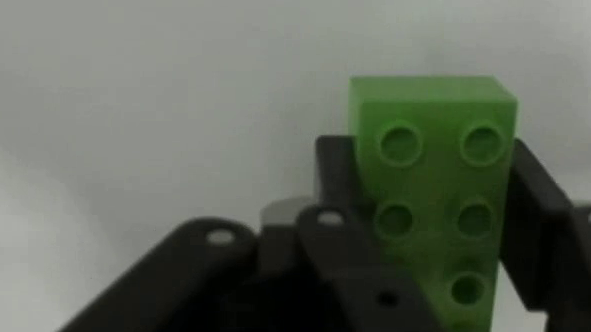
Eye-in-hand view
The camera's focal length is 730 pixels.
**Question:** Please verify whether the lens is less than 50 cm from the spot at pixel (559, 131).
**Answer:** Yes.

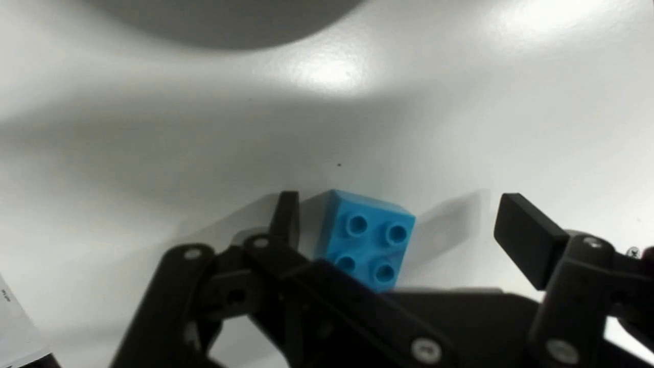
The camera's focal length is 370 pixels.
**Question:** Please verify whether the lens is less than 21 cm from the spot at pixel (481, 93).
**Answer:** Yes.

